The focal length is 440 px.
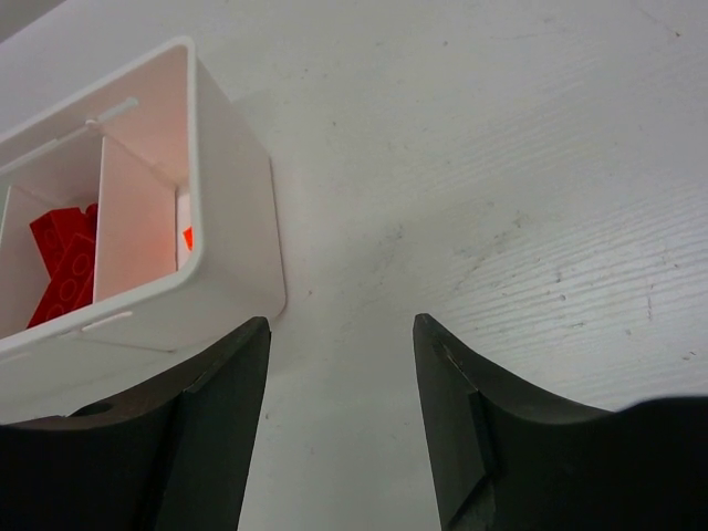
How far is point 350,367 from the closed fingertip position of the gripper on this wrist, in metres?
0.090

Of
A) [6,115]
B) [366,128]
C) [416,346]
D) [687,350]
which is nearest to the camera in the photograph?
[416,346]

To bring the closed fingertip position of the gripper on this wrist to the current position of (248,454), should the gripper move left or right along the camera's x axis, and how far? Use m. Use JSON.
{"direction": "left", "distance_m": 0.025}

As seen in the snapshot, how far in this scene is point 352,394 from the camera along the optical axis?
0.749 feet

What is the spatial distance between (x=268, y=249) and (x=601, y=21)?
0.226 m

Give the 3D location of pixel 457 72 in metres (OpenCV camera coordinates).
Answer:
(0.062, -0.121, 0.267)

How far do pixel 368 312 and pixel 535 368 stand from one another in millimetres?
88

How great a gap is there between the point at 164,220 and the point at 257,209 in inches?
3.44

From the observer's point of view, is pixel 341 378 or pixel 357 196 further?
pixel 357 196

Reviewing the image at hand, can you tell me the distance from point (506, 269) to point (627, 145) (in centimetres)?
8.6

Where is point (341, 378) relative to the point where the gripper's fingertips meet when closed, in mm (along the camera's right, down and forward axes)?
(-3, 39, 84)

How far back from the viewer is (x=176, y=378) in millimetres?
92

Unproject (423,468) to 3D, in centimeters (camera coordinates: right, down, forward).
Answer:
(3.1, 9.4, 20.4)

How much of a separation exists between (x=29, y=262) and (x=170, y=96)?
14.8cm

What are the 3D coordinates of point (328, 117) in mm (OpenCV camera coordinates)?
(-19, -102, 294)

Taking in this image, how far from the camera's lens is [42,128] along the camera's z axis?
256 mm

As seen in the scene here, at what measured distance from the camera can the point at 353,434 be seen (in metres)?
0.221

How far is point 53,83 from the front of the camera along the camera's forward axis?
0.451 meters

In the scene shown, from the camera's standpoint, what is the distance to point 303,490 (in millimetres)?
222

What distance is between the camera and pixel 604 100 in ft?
0.745

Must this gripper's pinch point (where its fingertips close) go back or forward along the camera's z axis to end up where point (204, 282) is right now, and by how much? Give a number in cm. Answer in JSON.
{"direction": "forward", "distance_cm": 3.1}

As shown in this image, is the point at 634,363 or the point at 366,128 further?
the point at 366,128

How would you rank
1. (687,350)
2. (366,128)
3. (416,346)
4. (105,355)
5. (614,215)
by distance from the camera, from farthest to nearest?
(366,128), (105,355), (614,215), (687,350), (416,346)

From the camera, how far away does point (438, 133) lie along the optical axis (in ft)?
0.847

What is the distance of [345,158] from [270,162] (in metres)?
0.057

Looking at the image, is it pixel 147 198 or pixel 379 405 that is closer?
pixel 379 405

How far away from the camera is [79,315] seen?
0.612 feet
